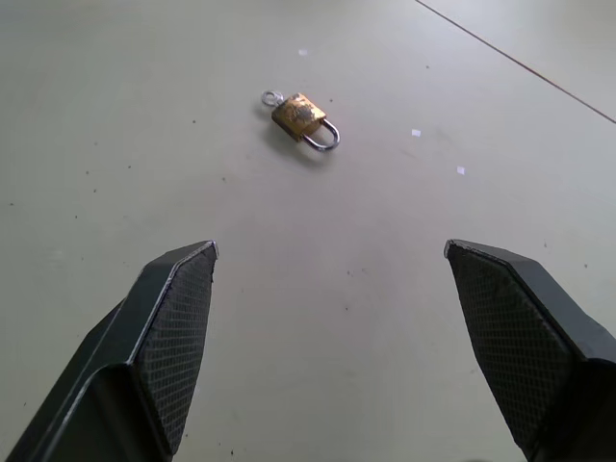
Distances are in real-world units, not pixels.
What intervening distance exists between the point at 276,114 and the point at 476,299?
0.509 feet

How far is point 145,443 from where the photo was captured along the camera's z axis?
0.063 meters

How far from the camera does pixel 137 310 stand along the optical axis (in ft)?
0.211

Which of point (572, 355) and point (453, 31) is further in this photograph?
point (453, 31)

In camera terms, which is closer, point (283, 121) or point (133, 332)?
point (133, 332)

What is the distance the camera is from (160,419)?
0.063 metres

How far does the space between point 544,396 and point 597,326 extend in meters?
0.014

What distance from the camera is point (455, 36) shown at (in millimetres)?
275

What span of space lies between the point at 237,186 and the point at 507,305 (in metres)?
0.139

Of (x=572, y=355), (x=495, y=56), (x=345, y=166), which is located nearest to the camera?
(x=572, y=355)

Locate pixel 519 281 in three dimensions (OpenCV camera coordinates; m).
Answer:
(0.040, 0.009, 0.070)

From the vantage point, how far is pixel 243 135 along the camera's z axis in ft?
0.662

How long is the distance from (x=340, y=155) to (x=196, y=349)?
0.149 m

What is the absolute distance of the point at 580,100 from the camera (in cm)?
26.1

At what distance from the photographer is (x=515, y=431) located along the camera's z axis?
69 mm

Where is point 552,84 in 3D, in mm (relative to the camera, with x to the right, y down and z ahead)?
(178, -106, 266)

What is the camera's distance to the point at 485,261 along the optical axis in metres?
0.081

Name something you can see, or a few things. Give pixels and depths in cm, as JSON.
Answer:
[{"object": "padlock", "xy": [299, 115], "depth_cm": 20.5}, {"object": "key", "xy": [270, 97], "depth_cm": 21.7}]
